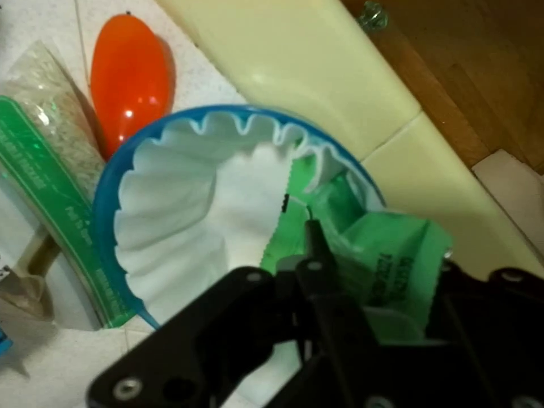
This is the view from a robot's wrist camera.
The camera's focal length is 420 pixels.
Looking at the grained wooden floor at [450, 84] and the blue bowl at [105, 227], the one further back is the grained wooden floor.
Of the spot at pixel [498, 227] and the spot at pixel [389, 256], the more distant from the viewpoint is the spot at pixel [498, 227].
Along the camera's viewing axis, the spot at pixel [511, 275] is 4.7 inches out.
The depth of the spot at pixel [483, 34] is 36.5 inches.
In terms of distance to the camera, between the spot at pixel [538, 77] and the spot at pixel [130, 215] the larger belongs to the spot at pixel [538, 77].
